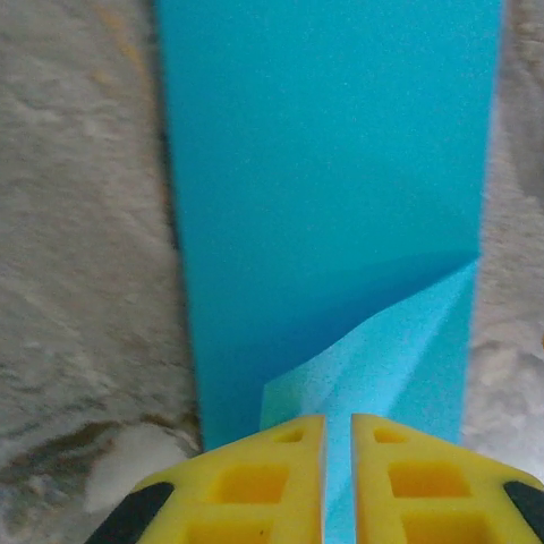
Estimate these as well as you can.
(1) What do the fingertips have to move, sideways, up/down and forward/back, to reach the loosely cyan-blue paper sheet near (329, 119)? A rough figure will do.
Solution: Looks like 0 cm left, 6 cm up and 4 cm forward.
